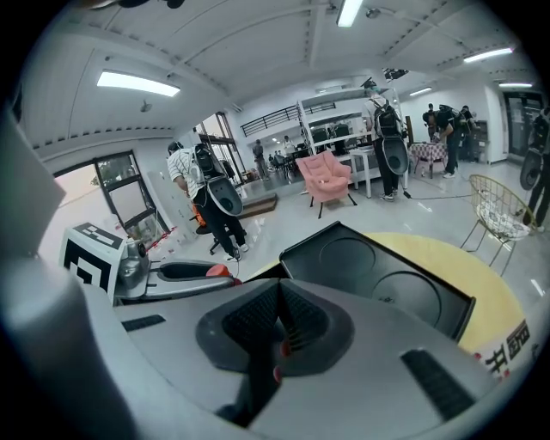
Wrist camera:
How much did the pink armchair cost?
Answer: I can't tell the pink armchair's price from a photo.
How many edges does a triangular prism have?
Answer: Nine edges
depth from camera for the box at <370, 267>
Measure in cm.
Answer: 14 centimeters
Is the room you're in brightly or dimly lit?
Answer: Brightly
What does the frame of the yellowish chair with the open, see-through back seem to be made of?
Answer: It seems to be made of thin metal wire.
